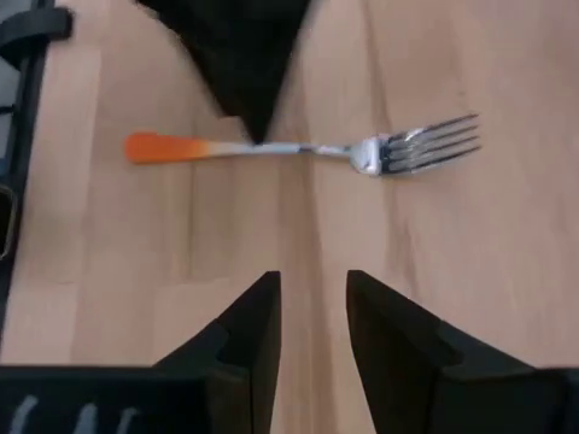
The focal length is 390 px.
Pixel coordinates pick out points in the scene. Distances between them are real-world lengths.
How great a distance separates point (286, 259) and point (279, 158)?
0.060 metres

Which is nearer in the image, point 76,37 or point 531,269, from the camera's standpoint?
point 531,269

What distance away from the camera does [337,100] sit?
236 millimetres

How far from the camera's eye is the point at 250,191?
0.223 metres

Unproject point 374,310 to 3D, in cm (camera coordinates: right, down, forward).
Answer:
(1.8, 2.0, 8.2)

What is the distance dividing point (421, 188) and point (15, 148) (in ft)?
0.834

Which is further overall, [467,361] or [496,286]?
[496,286]

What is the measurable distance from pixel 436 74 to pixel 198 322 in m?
0.196

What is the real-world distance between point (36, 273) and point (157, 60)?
15.4 centimetres

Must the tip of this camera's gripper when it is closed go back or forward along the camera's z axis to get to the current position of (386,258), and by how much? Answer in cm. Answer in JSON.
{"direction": "forward", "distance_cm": 9.4}

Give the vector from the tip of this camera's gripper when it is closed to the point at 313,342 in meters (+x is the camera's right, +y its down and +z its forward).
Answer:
(0.005, 0.043, 0.084)

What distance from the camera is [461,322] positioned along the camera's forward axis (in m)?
0.190

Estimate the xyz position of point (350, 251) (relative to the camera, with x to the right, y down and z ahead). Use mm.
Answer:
(32, 18, 206)

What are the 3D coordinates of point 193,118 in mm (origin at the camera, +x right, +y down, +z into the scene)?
(-60, -61, 242)

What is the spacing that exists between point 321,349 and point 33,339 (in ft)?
0.515

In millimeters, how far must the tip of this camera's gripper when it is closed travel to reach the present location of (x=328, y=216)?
107

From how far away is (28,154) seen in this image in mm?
245

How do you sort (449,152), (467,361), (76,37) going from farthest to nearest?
(76,37)
(449,152)
(467,361)

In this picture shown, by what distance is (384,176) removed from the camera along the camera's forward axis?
0.713 feet

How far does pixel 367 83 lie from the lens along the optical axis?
0.237 meters

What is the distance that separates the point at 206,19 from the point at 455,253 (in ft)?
0.515

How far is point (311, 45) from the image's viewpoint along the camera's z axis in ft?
0.821

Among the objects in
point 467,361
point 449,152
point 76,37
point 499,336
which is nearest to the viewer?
point 467,361

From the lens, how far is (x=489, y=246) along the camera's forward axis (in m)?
0.200

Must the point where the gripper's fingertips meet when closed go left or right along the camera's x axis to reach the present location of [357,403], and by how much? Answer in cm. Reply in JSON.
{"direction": "right", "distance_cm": 2.6}

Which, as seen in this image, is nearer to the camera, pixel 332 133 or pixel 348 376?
pixel 348 376

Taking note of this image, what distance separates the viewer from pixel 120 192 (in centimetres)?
23.0
